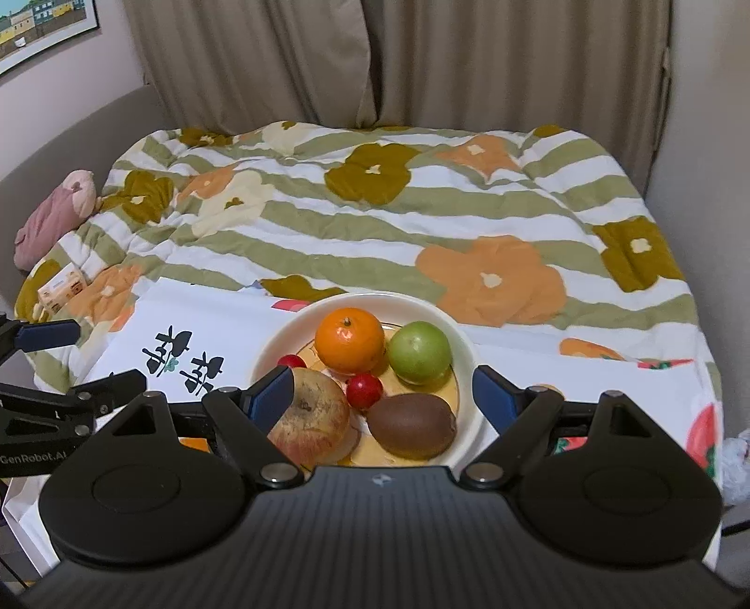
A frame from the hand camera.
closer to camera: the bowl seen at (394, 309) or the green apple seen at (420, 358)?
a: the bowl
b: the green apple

b: the green apple

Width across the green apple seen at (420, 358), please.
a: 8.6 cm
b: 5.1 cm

b: 5.1 cm

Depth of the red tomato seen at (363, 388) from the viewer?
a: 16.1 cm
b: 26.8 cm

b: 26.8 cm

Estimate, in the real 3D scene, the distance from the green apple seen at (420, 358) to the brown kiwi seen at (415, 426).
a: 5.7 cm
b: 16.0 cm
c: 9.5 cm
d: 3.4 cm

a: 5.7 cm

